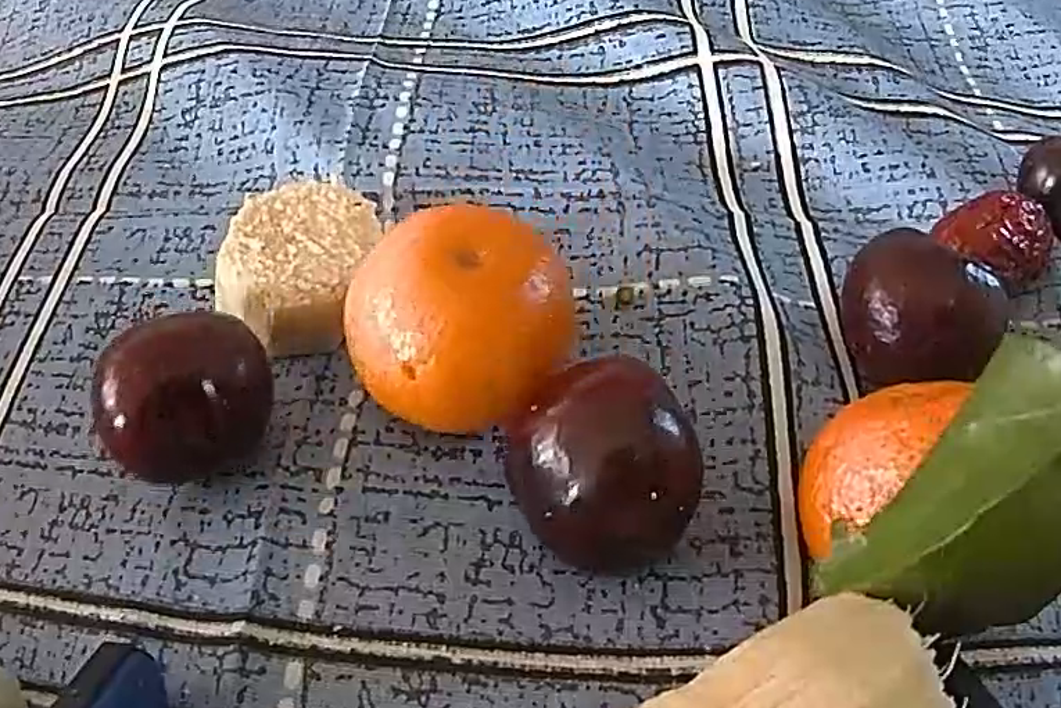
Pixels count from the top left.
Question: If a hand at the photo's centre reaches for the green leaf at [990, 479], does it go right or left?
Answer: right

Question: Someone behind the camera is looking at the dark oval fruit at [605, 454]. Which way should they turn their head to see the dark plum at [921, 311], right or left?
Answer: right

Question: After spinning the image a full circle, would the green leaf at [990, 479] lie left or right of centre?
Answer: right

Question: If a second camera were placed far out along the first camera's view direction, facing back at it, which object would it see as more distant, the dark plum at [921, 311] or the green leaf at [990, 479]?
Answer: the green leaf

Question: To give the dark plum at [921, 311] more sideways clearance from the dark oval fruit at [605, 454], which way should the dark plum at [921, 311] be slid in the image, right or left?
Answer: right

